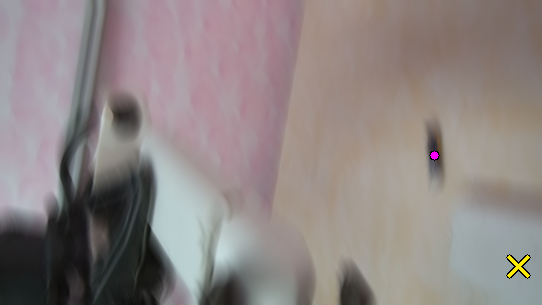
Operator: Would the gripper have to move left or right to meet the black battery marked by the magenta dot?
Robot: right
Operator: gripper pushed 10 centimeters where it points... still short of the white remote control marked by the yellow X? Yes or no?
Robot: no
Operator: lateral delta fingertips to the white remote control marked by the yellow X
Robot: right 13.7 centimeters
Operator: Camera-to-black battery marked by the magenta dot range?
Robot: roughly 23.6 centimeters
